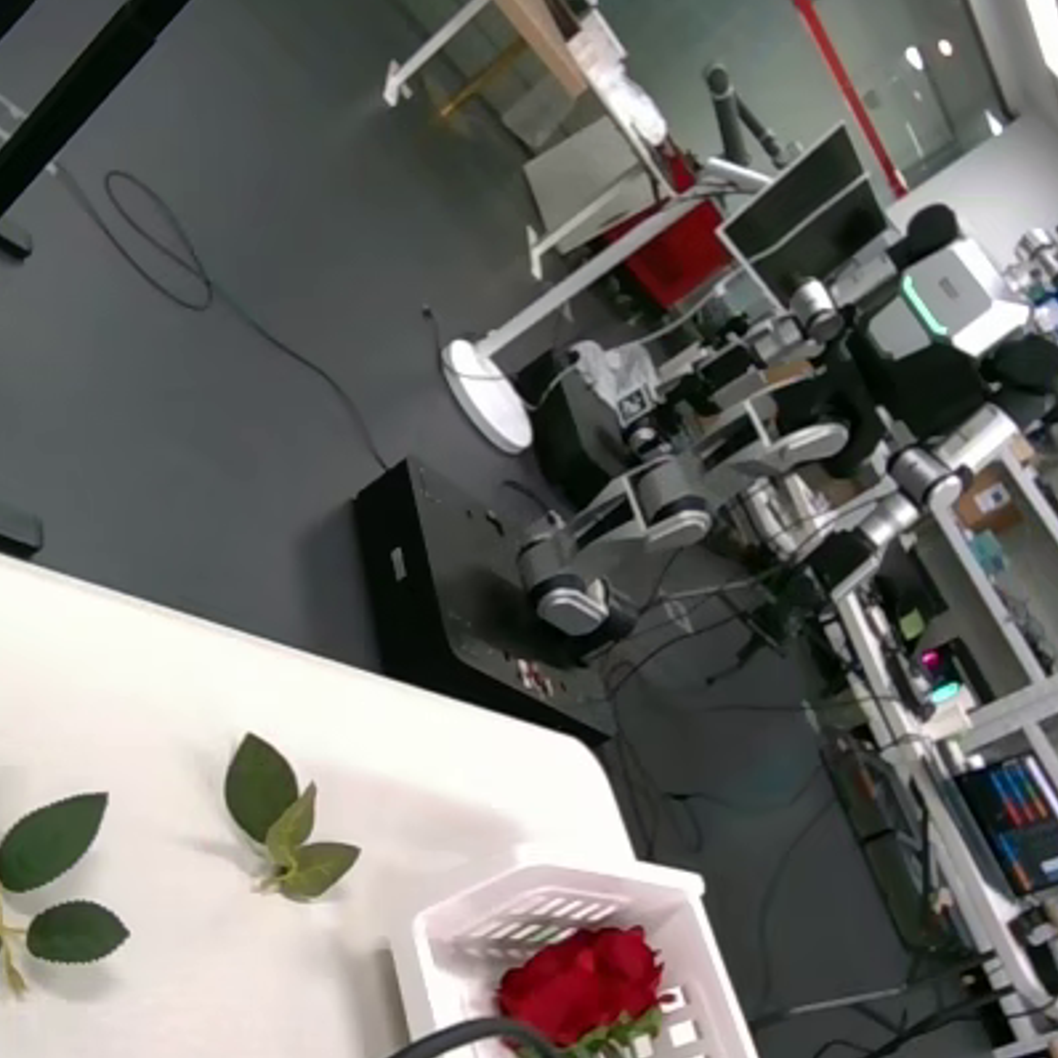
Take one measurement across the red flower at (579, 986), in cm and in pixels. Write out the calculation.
Actual size ≈ 6.0 cm
Endpoints: (558, 944), (600, 1027)
Size in pixels = √((600 − 558)² + (1027 − 944)²) = 93 px
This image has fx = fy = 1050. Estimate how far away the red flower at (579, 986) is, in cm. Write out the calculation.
Depth = focal length × actual size / size in pixels = 1050 × 6.0 / 93 = 67.7 cm
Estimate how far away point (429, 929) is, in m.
0.67
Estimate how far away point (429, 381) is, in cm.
344.3
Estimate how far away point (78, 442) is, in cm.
191.7
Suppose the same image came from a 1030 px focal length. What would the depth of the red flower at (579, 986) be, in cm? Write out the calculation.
Depth = focal length × actual size / size in pixels = 1030 × 6.0 / 93 = 66.5 cm
